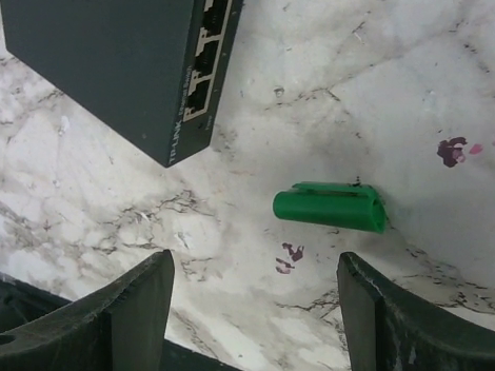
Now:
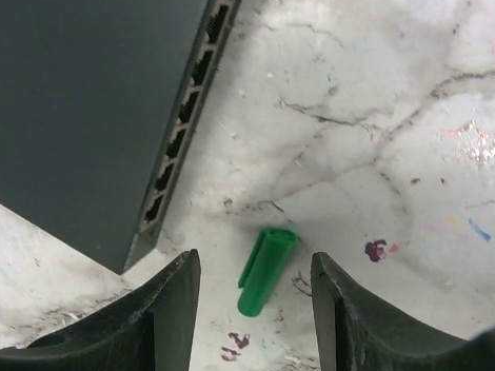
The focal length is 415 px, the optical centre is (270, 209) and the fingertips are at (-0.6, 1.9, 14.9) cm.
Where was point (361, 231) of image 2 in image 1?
[434, 125]
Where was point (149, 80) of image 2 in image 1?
out of view
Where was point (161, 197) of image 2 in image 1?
[206, 83]
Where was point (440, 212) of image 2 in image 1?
out of view
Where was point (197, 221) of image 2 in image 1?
[248, 115]
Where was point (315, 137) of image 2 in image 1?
out of view
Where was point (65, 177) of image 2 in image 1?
[110, 60]
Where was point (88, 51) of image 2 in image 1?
out of view
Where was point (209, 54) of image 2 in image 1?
out of view
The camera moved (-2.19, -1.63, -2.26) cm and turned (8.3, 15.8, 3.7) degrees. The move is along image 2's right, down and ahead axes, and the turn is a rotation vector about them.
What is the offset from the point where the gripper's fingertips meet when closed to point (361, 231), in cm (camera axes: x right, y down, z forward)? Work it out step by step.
In image 1: (434, 125)
Lens distortion: small
Without the rotation = (434, 125) rotated by (-8.3, -15.8, -3.7) degrees = (307, 184)
Disparity in x = 307 - 361 = -54 px
Pixels from centre = 307 - 270 = 37 px
Depth = (focal length × move right - pixels from centre × move ahead) / disparity = (415 × (-2.19) - 37 × (-2.26)) / (-54) = (-908.85 - (-83.62)) / (-54) = -825.23 / (-54) = 15.3 cm
Right of the camera = (x - centre x) × depth / focal length = (361 - 270) × 15.3 / 415 = 3.4 cm
Down from the camera = (y - centre y) × depth / focal length = (231 - 209) × 15.3 / 415 = 0.8 cm
Offset = (right, down, depth) - fingertips = (3.4, 0.8, 15.3) - (-0.6, 1.9, 14.9) = (4.0, -1.1, 0.4) cm
Is that point where the fingertips would close? maybe
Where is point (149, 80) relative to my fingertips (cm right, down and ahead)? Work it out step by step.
In image 1: out of view, so can't triangulate
Depth by eye ≈ 13.1 cm
Right of the camera = (x - centre x) × depth / focal length = (149 - 270) × 13.1 / 415 = -3.8 cm
Down from the camera = (y - centre y) × depth / focal length = (80 - 209) × 13.1 / 415 = -4.1 cm
Offset = (right, down, depth) - fingertips = (-3.8, -4.1, 13.1) - (-0.6, 1.9, 14.9) = (-3.2, -6.0, -1.8) cm
Is that point where the fingertips would close? no
